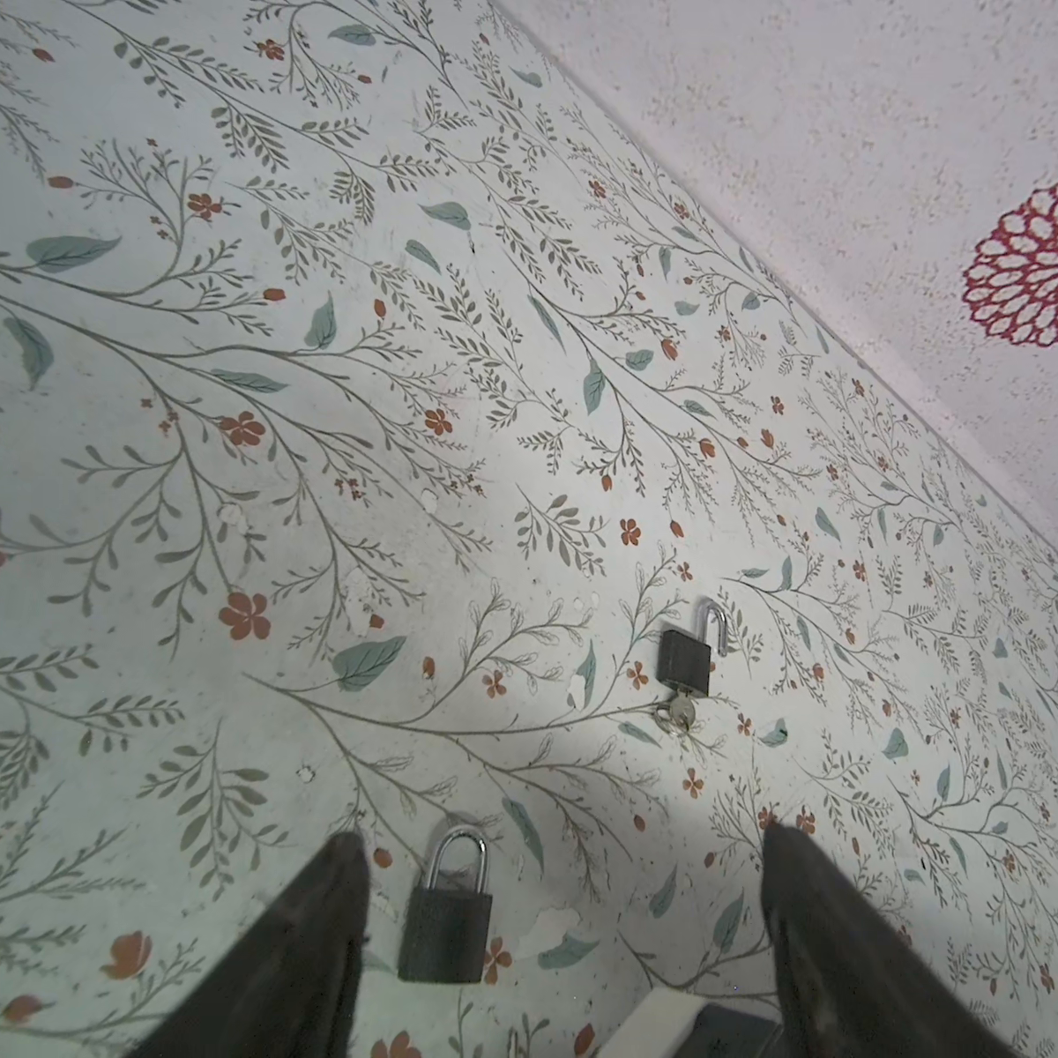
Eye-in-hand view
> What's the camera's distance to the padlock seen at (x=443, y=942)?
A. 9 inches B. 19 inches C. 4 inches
A.
